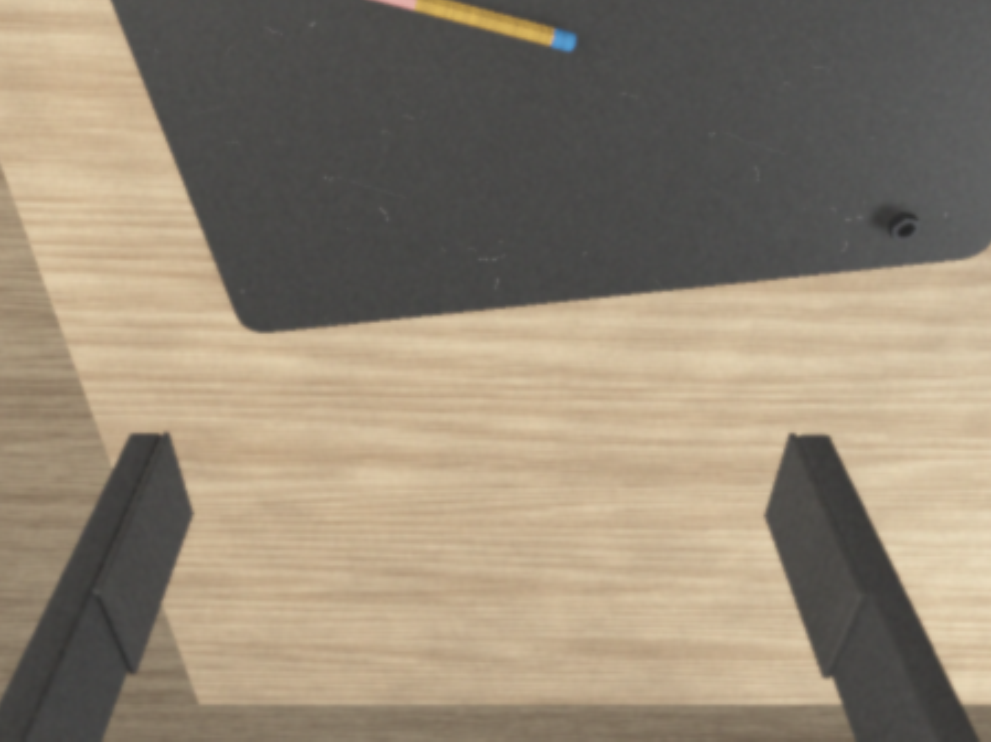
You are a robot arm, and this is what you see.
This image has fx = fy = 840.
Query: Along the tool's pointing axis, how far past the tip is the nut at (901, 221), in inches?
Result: 11.1 in
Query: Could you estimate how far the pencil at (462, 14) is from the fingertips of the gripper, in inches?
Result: 10.4 in
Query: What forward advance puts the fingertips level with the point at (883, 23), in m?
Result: 0.277 m
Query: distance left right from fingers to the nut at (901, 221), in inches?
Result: right: 8.4 in
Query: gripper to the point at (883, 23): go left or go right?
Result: right
